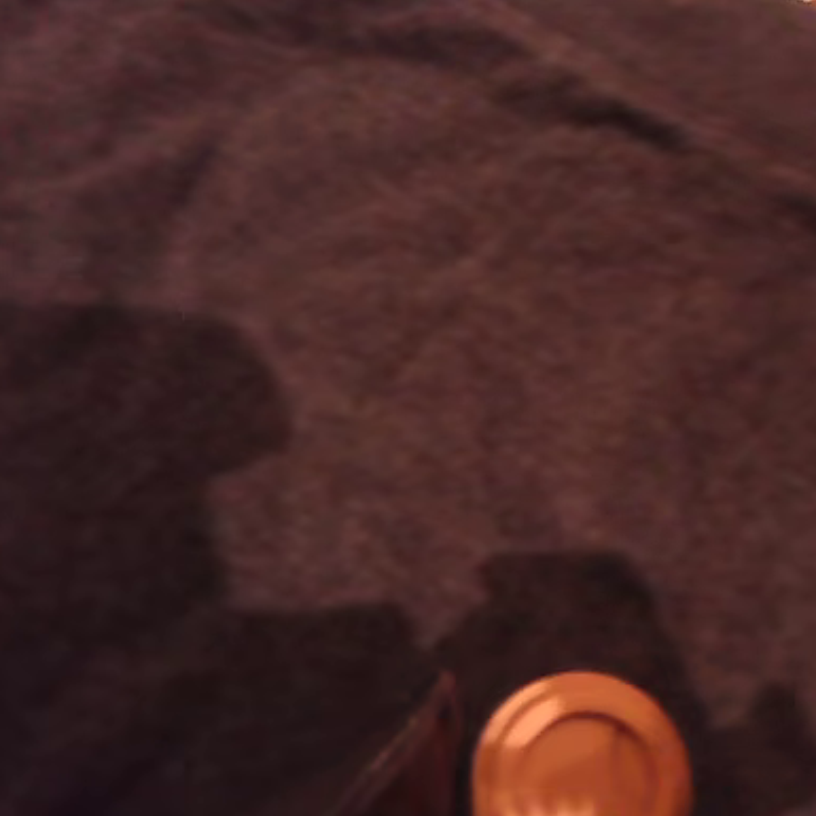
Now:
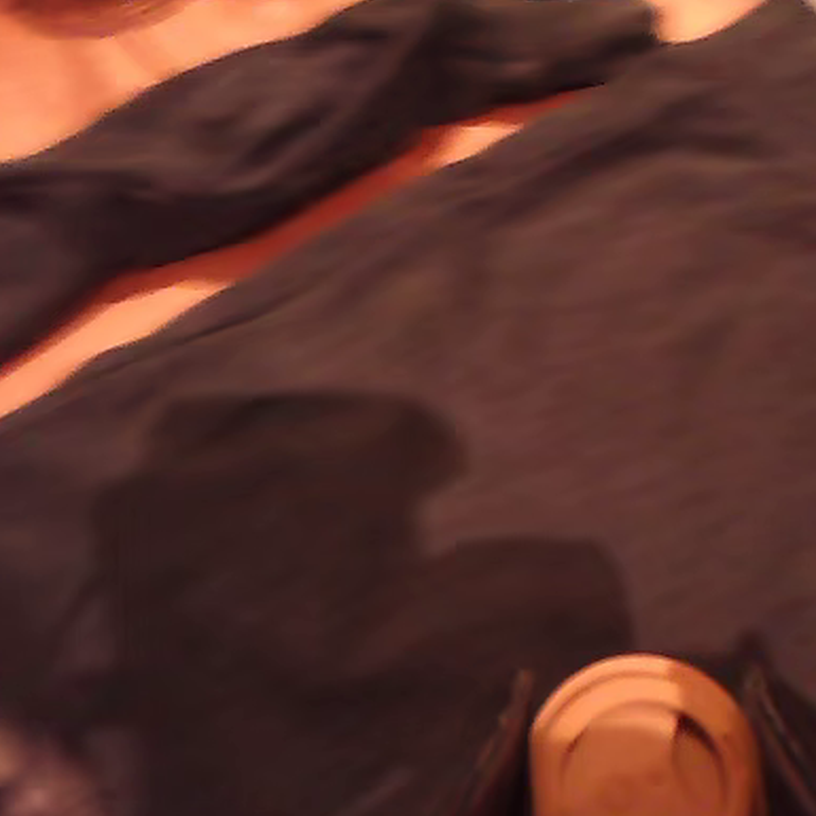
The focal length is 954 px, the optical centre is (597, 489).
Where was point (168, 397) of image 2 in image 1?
out of view
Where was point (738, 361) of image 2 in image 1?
[211, 218]
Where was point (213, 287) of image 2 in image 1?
out of view
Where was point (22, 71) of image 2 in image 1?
out of view
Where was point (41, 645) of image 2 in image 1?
out of view
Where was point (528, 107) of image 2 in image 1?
out of view
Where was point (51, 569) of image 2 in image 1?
out of view
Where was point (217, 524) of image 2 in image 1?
out of view
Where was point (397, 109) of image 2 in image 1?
out of view
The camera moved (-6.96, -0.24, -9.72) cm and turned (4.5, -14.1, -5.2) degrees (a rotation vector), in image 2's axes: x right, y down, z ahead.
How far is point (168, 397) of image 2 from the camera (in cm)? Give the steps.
Same point in image 1: out of view, so can't triangulate
Estimated depth ≈ 30.5 cm
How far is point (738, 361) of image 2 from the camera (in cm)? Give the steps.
Same point in image 1: (211, 218)
Lens distortion: small
Corrected for the turn = (211, 218) rotated by (-4.5, 14.1, 5.2) degrees = (489, 291)
Disparity in x = 489 - 738 = -249 px
Pixels from centre = 489 - 597 = -108 px
Depth = (focal length * move right - pixels from centre * move ahead) / disparity = (954 * (-6.96) - (-108) * (-9.72)) / (-249) = (-6639.84 - 1049.76) / (-249) = -7689.6 / (-249) = 30.9 cm
